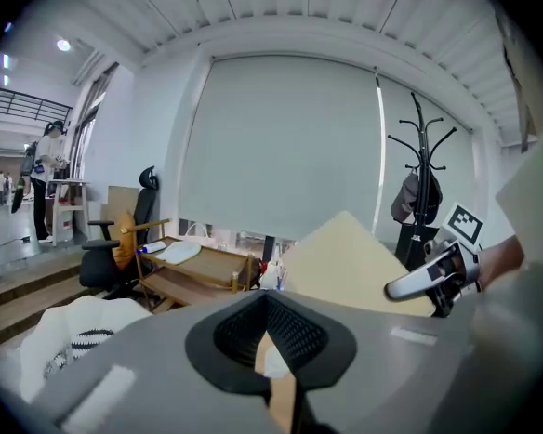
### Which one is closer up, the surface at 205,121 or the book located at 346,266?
the book located at 346,266

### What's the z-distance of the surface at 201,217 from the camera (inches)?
46in

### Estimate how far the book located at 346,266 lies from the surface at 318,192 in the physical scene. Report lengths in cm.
92cm

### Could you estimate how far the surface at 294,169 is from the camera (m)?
1.05m

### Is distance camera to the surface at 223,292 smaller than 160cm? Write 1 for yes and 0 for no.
1

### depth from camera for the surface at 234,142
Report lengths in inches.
43in

